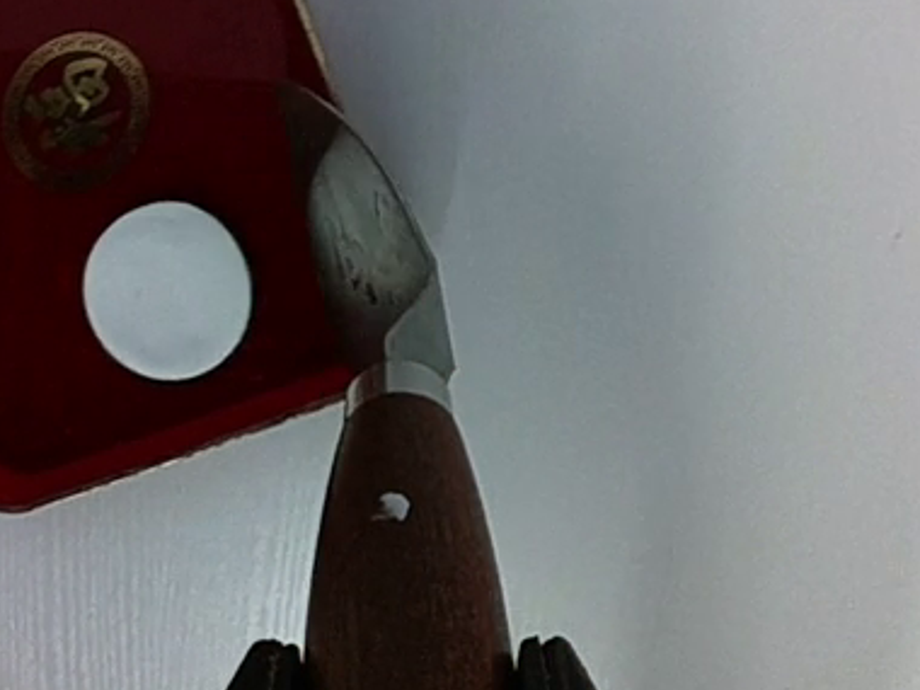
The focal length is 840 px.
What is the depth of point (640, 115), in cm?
27.2
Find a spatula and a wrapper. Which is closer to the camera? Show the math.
Spatula: at (398, 570), depth ~ 9.2 cm
Wrapper: at (168, 291), depth ~ 25.2 cm
Depths: 9.2 < 25.2
Answer: spatula
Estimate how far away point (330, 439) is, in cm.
26.0
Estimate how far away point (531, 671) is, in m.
0.084
